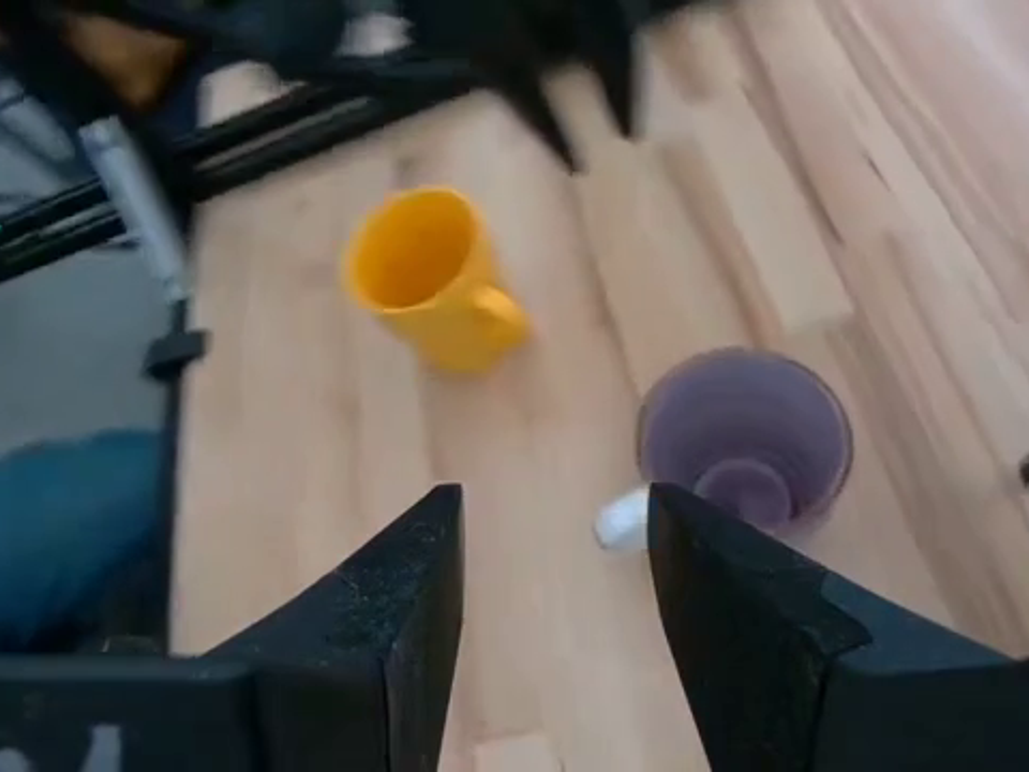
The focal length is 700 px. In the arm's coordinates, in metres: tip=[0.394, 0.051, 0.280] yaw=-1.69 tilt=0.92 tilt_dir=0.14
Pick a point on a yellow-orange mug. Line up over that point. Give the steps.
Yellow-orange mug: at (425, 271)
Spot straight below the gripper: (699, 698)
Gap right in the picture ≈ -0.141 m
Gap up in the picture ≈ 0.267 m
Picture right, in the arm's axes = (cos(yaw), sin(yaw)) = (cos(-1.69), sin(-1.69)) = (-0.119, -0.993)
Picture up, in the arm's axes = (-sin(yaw), cos(yaw)) = (0.993, -0.119)
Move = gap right × picture right + gap up × picture up = -0.141 × (-0.119, -0.993) + 0.267 × (0.993, -0.119) = (0.282, 0.108) m
Goal = tip + move = (0.394, 0.051) + (0.282, 0.108) = (0.676, 0.159) m
Length of the move = √(0.282² + 0.108²) = 0.302 m
Lined up before moving (within 0.02 m)? 0.302 ≥ 0.02, so no
